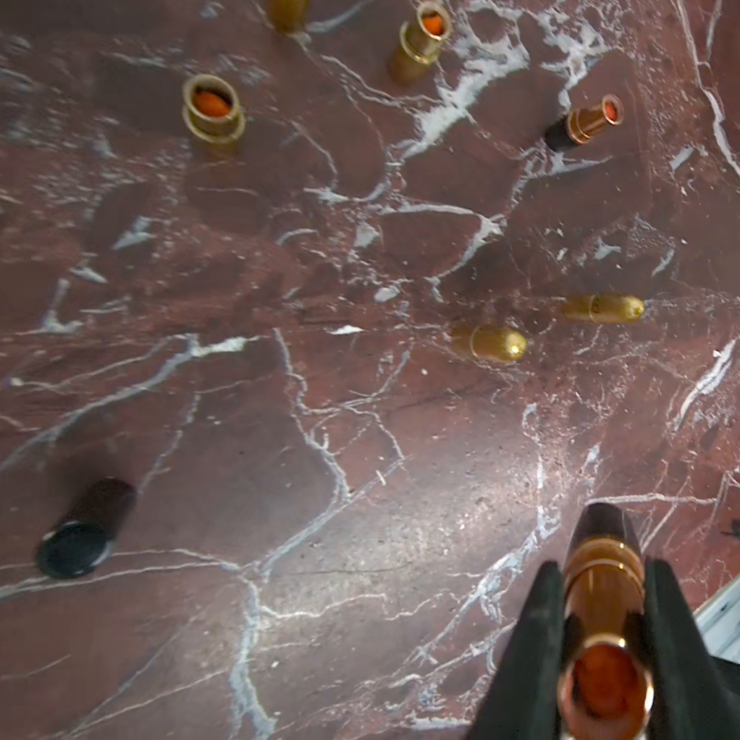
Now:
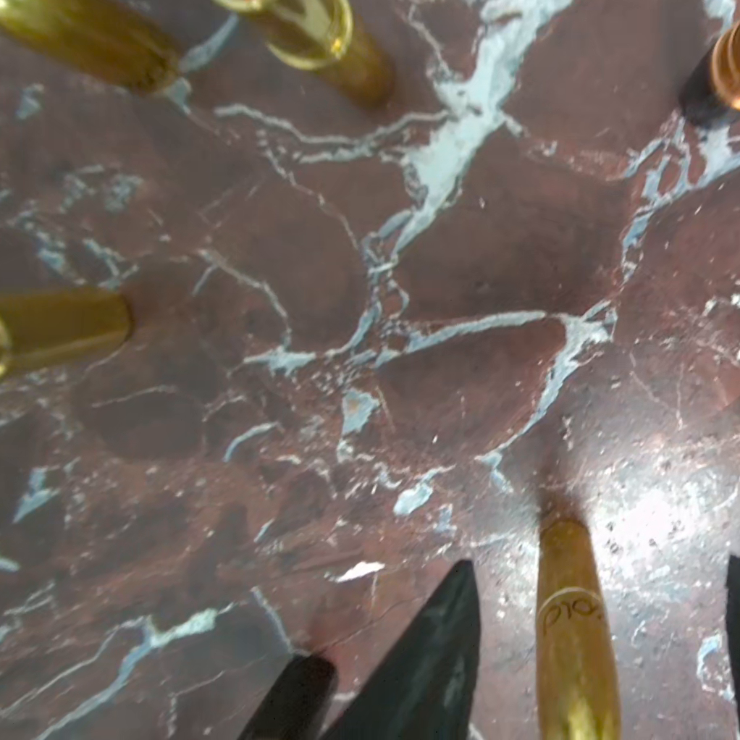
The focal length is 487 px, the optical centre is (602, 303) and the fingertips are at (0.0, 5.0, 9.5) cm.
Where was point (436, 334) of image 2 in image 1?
[416, 206]
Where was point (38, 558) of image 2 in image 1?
[123, 277]
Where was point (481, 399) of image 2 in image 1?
[434, 247]
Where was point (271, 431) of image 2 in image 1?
[311, 234]
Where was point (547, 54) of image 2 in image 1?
[491, 93]
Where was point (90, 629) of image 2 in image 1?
[148, 335]
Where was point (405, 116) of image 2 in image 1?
[420, 95]
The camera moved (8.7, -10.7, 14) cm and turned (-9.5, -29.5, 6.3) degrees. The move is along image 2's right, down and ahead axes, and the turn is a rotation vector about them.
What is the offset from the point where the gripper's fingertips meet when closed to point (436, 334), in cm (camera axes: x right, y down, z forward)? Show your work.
In image 1: (416, 206)
Lens distortion: small
Without the rotation = (416, 206) rotated by (9.5, 29.5, -6.3) degrees = (660, 133)
Shift in x = 660 - 436 = 224 px
Pixels from centre = 660 - 602 = 58 px
Depth = (focal length * move right - pixels from centre * move ahead) / shift = (487 * 8.7 - 58 * 14) / 224 = (4236.9 - 812) / 224 = 3424.9 / 224 = 15.3 cm
Right of the camera = (x - centre x) * depth / focal length = (436 - 602) * 15.3 / 487 = -5.2 cm
Down from the camera = (y - centre y) * depth / focal length = (334 - 303) * 15.3 / 487 = 1.0 cm
Offset = (right, down, depth) - fingertips = (-5.2, 1.0, 15.3) - (0.0, 5.0, 9.5) = (-5.2, -4.0, 5.8) cm
Would the fingertips close on that exact spot? no
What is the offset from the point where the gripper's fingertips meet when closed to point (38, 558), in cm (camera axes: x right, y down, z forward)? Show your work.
In image 1: (123, 277)
Lens distortion: small
Without the rotation = (123, 277) rotated by (9.5, 29.5, -6.3) degrees = (465, 239)
Shift in x = 465 - 38 = 427 px
Pixels from centre = 465 - 602 = -137 px
Depth = (focal length * move right - pixels from centre * move ahead) / shift = (487 * 8.7 - (-137) * 14) / 427 = (4236.9 - (-1918)) / 427 = 6154.9 / 427 = 14.4 cm
Right of the camera: about -16.8 cm
Down from the camera: about 7.1 cm
Offset = (right, down, depth) - fingertips = (-16.8, 7.1, 14.4) - (0.0, 5.0, 9.5) = (-16.8, 2.1, 4.9) cm
Would the fingertips close on that exact spot? no
